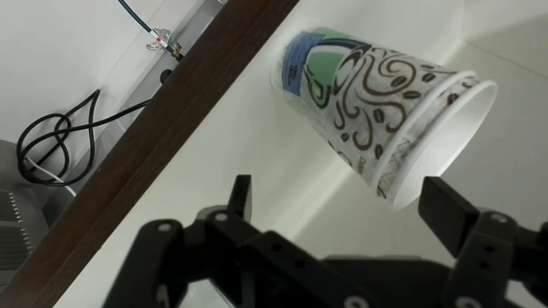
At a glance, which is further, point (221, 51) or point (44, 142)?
point (44, 142)

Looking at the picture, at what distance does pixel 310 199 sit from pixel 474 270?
1.191 ft

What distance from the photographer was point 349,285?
74mm

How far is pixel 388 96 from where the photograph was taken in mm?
167

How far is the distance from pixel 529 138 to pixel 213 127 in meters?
0.399

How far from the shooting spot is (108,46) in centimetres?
79.5

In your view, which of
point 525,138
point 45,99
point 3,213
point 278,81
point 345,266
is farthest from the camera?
point 45,99

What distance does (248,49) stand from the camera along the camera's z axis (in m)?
0.219

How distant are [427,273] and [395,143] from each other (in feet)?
0.273

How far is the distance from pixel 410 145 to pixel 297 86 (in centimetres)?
8.7

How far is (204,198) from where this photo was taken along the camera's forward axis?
27.6cm

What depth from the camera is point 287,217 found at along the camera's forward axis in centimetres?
42.5

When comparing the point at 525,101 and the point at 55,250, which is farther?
the point at 525,101

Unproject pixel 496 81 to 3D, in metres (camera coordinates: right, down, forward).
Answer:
(0.302, -0.101, 0.431)

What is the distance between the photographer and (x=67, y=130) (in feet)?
2.249

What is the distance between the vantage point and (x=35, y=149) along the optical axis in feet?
2.593

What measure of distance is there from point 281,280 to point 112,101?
0.859 meters

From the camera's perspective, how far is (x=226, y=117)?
232mm

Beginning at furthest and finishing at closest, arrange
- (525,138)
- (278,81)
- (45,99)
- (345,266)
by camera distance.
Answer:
(45,99) → (525,138) → (278,81) → (345,266)

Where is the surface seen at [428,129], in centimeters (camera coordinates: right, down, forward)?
(7.5, -1.2, 15.4)

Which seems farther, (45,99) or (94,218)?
(45,99)

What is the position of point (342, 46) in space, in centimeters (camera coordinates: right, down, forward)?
(4.2, -6.8, 19.8)

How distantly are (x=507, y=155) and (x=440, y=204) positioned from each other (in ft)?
1.123
